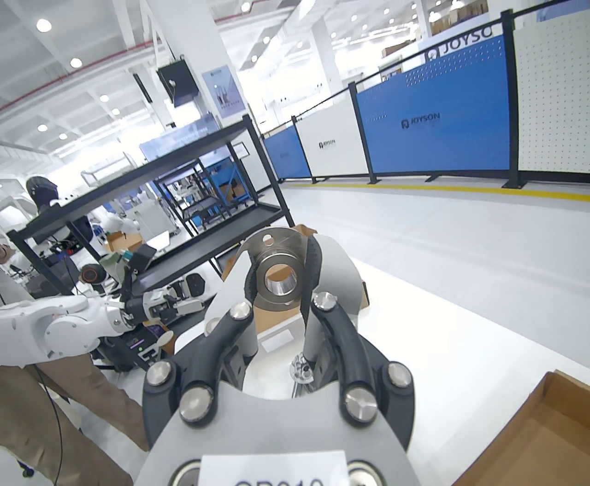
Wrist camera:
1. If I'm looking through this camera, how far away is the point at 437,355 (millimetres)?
341 mm.
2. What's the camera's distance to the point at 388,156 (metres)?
2.379 m.
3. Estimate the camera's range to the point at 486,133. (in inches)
60.6 in.
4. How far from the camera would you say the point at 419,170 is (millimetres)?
2145 mm.
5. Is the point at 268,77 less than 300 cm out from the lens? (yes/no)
No.
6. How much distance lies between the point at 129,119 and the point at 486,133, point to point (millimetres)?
5935 mm.
